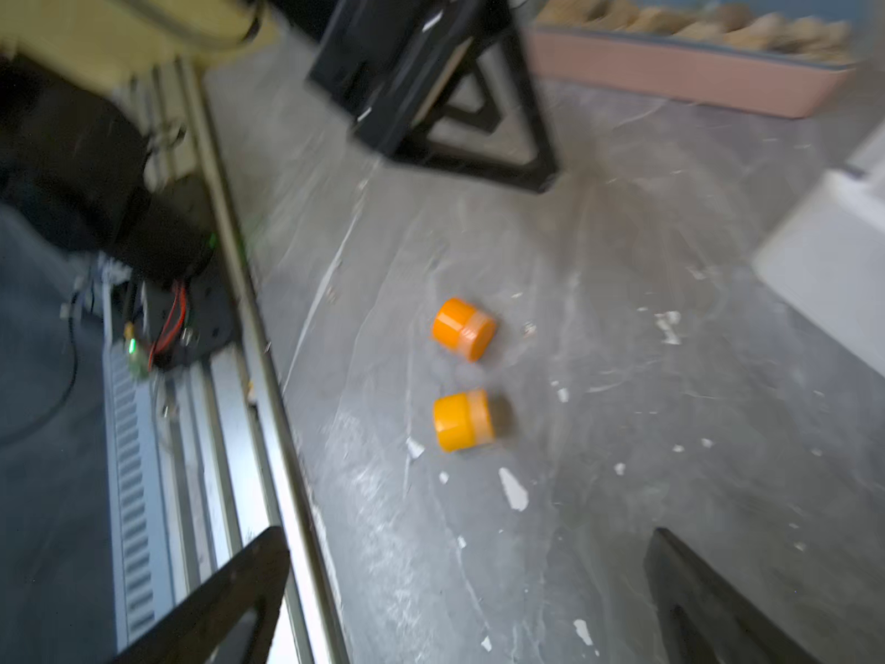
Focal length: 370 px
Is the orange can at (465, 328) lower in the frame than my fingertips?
no

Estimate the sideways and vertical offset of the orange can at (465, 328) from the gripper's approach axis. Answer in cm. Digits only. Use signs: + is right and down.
0.4, 2.3

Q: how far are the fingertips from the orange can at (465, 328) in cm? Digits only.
16.7

